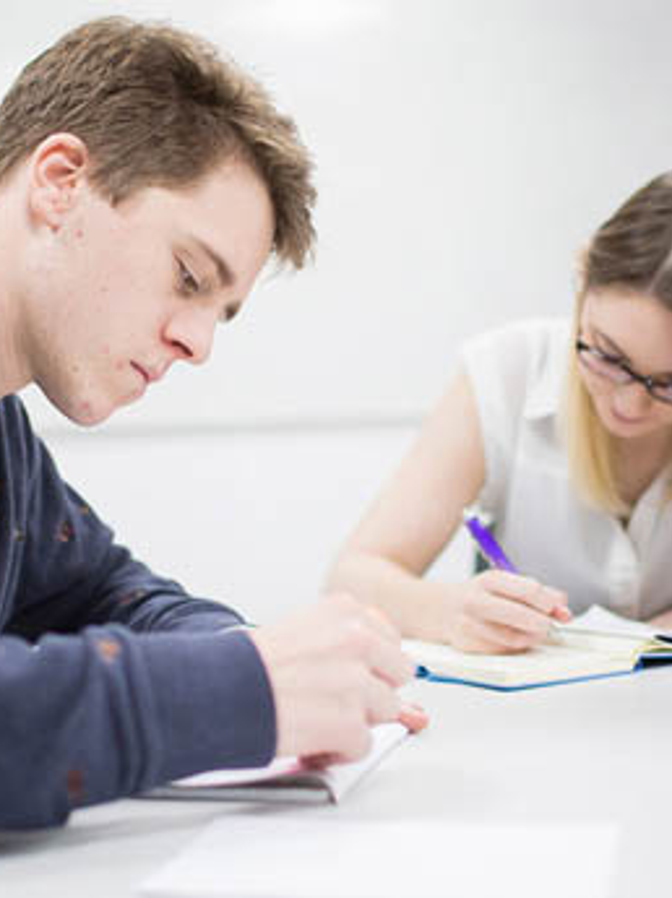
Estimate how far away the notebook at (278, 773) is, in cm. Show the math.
Opposite edges: (146, 799), (407, 728)
True size ~ 15.7 cm
Apparent size = sqrt((407 - 146)**2 + (799 - 728)**2) = 270 px
Focal length ~ 1080 px
Distance from the camera = focal length * true size / apparent size = 1080 * 15.7 / 270 = 62.8 cm
